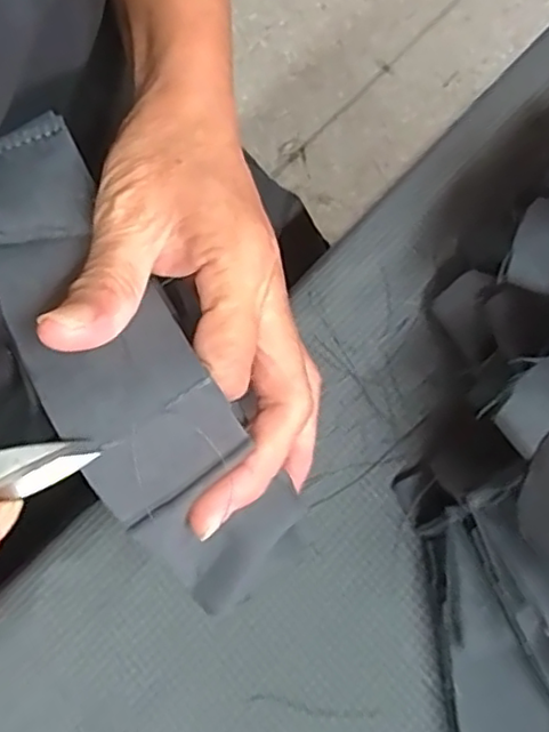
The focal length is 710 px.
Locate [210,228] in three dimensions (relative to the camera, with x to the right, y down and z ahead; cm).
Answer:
(-1.9, -4.2, 21.0)

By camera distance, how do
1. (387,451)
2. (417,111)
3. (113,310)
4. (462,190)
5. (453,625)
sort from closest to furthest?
(113,310) < (453,625) < (387,451) < (462,190) < (417,111)

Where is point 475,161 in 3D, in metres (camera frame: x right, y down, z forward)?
(0.110, -0.113, 0.383)

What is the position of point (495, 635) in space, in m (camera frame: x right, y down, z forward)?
(0.080, 0.095, 0.281)

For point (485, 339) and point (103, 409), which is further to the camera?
point (485, 339)

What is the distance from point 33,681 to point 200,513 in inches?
5.07

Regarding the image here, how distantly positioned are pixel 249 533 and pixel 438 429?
0.398ft

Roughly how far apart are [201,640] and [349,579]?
0.210ft

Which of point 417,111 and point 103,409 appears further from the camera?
point 417,111

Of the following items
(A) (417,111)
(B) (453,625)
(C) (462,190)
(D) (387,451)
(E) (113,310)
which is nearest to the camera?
(E) (113,310)

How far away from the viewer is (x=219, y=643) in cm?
30.1

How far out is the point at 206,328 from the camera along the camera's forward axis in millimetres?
209

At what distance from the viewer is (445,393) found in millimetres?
326

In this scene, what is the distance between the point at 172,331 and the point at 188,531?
0.200ft

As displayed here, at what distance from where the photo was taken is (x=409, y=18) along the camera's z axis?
58.19 inches

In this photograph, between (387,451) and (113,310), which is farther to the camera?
(387,451)

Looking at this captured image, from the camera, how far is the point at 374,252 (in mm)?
355

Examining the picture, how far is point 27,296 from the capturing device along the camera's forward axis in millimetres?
219

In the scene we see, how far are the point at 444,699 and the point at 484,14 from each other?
60.80 inches

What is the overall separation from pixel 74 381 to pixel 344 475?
14.7cm

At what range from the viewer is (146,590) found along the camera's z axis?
30.1 centimetres

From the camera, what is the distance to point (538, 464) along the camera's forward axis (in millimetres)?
244

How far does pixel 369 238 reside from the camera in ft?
1.185
